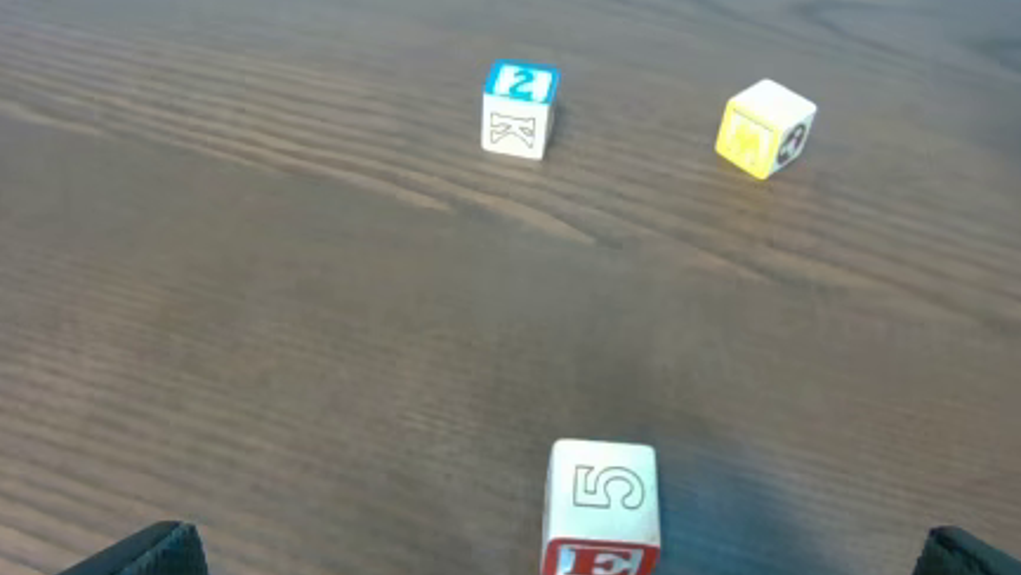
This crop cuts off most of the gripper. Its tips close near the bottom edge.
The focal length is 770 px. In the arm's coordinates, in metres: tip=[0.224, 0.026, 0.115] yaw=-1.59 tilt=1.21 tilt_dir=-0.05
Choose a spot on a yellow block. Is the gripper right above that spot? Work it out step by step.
Yellow block: pixel (748, 140)
Spot straight below the gripper: below the image
Error right in the image ≈ 0.100 m
Error up in the image ≈ 0.252 m
Image right, in the arm's axes = (cos(yaw), sin(yaw)) = (cos(-1.59), sin(-1.59)) = (-0.019, -1.000)
Image up, in the arm's axes = (-sin(yaw), cos(yaw)) = (1.000, -0.019)
Move = error right × image right + error up × image up = 0.100 × (-0.019, -1.000) + 0.252 × (1.000, -0.019) = (0.250, -0.105) m
Target = tip + move = (0.224, 0.026) + (0.250, -0.105) = (0.474, -0.079) m
Distance to move = √(0.250² + (-0.105)²) = 0.271 m
Lined up (within 0.02 m)? 0.271 ≥ 0.02, so no
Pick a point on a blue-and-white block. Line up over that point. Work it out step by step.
Blue-and-white block: pixel (524, 83)
Spot straight below the gripper: below the image
Error right in the image ≈ -0.004 m
Error up in the image ≈ 0.253 m
Image right, in the arm's axes = (cos(yaw), sin(yaw)) = (cos(-1.59), sin(-1.59)) = (-0.019, -1.000)
Image up, in the arm's axes = (-sin(yaw), cos(yaw)) = (1.000, -0.019)
Move = error right × image right + error up × image up = -0.004 × (-0.019, -1.000) + 0.253 × (1.000, -0.019) = (0.253, -0.001) m
Target = tip + move = (0.224, 0.026) + (0.253, -0.001) = (0.477, 0.025) m
Distance to move = √(0.253² + (-0.001)²) = 0.253 m
Lined up before the move (within 0.02 m)? 0.253 ≥ 0.02, so no
